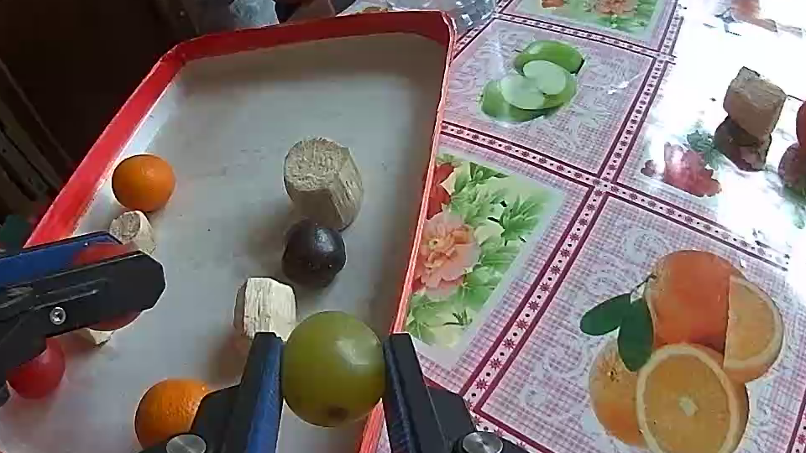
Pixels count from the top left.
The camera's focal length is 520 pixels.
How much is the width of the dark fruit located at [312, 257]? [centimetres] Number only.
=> 2.5
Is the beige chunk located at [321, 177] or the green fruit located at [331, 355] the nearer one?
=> green fruit
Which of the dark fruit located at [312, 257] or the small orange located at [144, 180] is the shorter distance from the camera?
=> dark fruit
